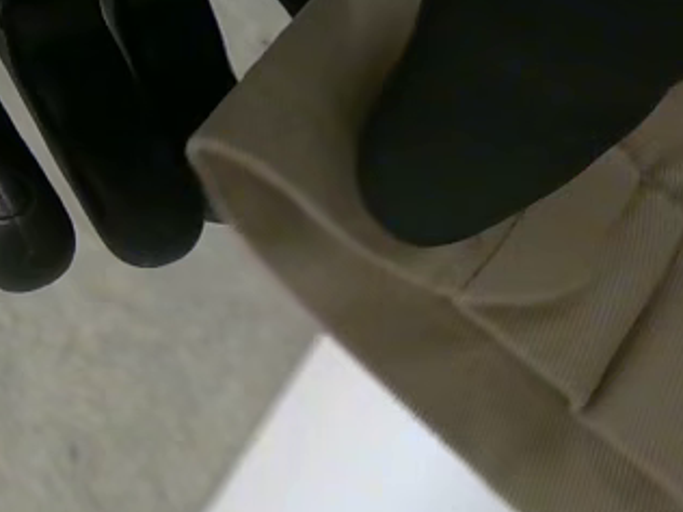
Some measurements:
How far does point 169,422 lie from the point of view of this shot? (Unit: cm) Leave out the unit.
57.1

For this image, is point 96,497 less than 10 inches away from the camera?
no

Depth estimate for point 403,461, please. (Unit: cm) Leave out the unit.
40.7

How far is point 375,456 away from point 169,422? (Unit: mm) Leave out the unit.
193

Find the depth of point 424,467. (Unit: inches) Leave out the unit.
15.3

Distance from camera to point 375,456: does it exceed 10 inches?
yes

